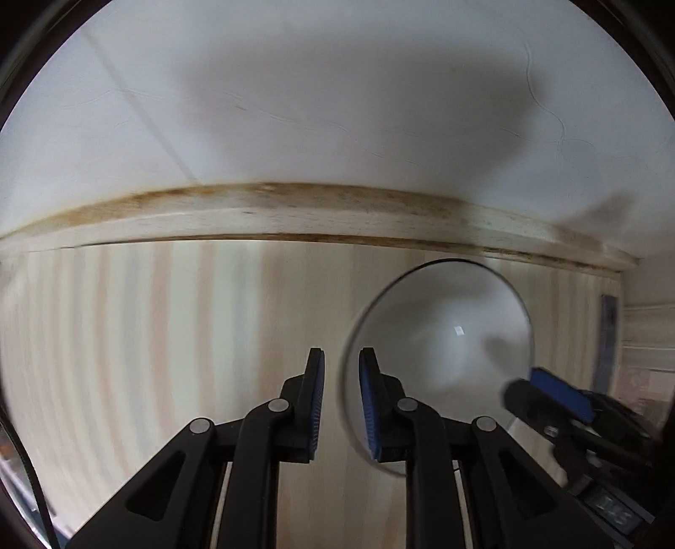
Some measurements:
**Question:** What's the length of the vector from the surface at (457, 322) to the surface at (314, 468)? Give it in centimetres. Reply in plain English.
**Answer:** Around 14.6 cm, point to point.

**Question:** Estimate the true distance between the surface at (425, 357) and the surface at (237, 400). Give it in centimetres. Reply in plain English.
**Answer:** Close to 12.8 cm.

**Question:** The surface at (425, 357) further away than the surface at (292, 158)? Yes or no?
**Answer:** Yes.

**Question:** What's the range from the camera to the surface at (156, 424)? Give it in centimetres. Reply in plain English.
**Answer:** Roughly 14.4 cm from the viewpoint.

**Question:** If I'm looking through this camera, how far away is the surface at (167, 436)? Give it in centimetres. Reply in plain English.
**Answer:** Roughly 14.4 cm from the viewpoint.

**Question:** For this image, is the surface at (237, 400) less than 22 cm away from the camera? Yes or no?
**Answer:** Yes.

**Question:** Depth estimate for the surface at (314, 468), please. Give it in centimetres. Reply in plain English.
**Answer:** About 15.8 cm from the camera.

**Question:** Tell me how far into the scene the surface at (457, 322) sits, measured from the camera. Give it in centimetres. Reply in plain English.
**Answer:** The camera is 14.8 cm from the surface at (457, 322).

